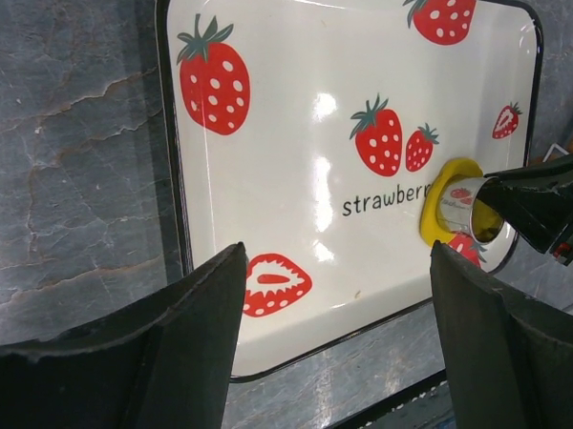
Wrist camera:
Question: how much further forward from the fingertips to the tray seen at (x=348, y=78)
[cm] A rough figure will do. Just the number.
Answer: 17

